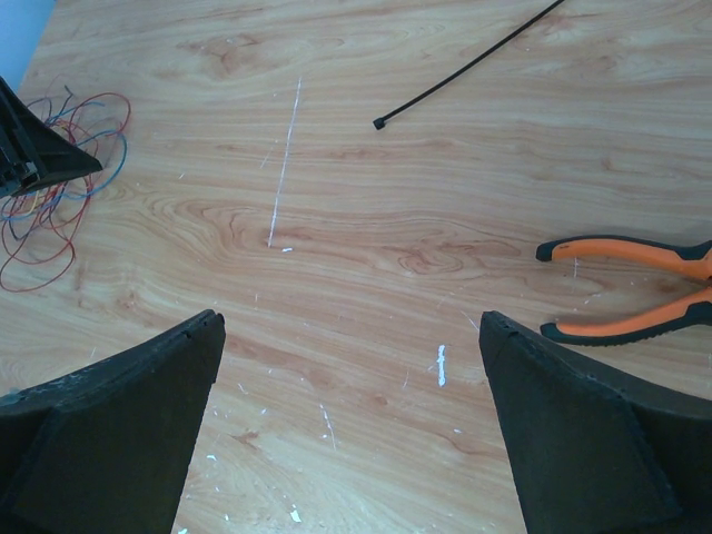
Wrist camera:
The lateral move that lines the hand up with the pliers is 183 millimetres to the right.
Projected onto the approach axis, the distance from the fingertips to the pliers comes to 64 millimetres.
